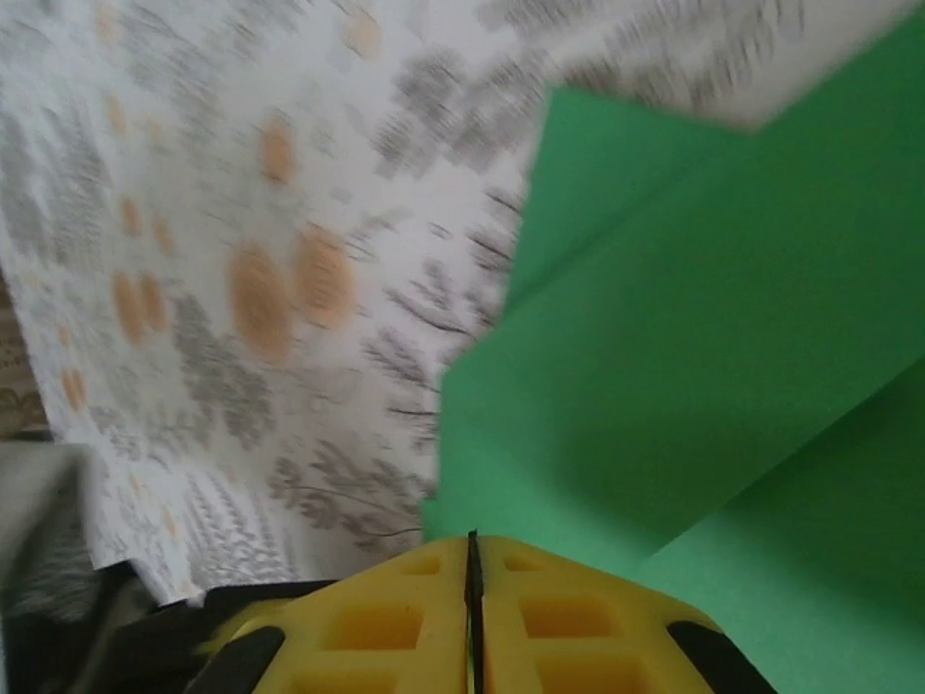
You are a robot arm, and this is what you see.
* **tool-frame move to the paper at pixel x=694, y=376:** 3.2 cm right / 3.3 cm up / 0.4 cm forward
